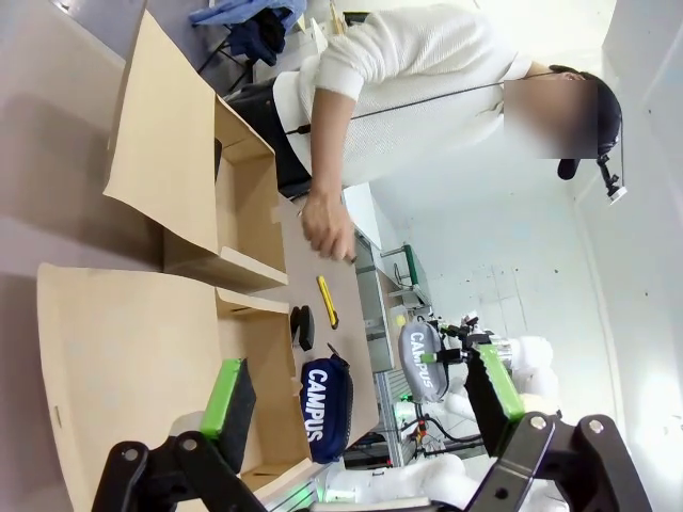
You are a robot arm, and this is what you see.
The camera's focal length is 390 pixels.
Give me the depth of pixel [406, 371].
36.8 inches, roughly.
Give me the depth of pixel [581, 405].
114.7 inches, roughly.
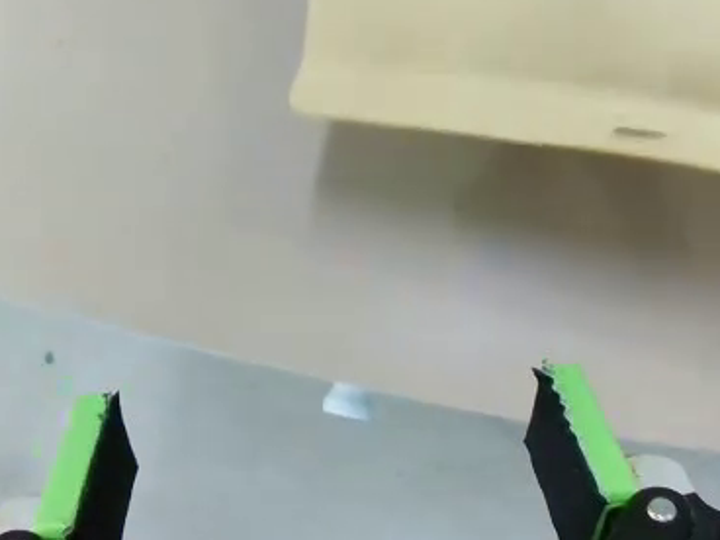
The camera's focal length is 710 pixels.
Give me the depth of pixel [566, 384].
5.0 inches, roughly.
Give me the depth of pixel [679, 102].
7.7 inches, roughly.
